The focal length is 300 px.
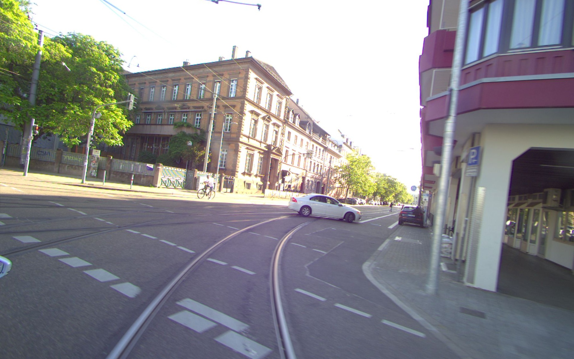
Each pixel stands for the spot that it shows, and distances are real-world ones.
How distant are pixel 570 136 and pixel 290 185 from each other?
44.7 meters

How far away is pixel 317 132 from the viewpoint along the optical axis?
60.6 m

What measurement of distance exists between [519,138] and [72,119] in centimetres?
2677

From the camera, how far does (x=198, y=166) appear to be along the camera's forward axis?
35.5 meters

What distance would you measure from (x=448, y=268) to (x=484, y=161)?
301cm

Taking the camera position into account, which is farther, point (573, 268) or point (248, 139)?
point (248, 139)

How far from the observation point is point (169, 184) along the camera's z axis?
2585cm

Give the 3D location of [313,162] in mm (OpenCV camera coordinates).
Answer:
(5096, -4829, 58866)

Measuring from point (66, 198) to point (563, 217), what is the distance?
64.3 feet

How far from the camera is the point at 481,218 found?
632 centimetres

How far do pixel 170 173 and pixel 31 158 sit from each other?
10043mm

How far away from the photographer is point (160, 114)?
43316 mm

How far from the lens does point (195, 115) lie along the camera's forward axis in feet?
129

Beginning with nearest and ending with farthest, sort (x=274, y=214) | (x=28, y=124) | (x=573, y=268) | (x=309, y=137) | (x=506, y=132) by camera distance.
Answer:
(x=506, y=132) → (x=573, y=268) → (x=274, y=214) → (x=28, y=124) → (x=309, y=137)

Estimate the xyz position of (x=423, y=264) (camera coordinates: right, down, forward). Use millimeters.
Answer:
(3809, 2092, 8315)

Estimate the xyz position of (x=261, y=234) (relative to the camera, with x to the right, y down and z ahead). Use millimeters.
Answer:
(-833, 1415, 9221)

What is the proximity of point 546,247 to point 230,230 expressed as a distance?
14.4 meters

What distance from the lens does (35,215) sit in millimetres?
7335

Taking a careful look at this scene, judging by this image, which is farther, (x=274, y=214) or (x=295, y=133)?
(x=295, y=133)

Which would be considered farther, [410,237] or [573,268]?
[410,237]

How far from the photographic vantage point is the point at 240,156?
116 ft

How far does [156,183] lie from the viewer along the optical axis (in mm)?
24502

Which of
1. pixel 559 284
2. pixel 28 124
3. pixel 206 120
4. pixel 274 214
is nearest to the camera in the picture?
pixel 559 284
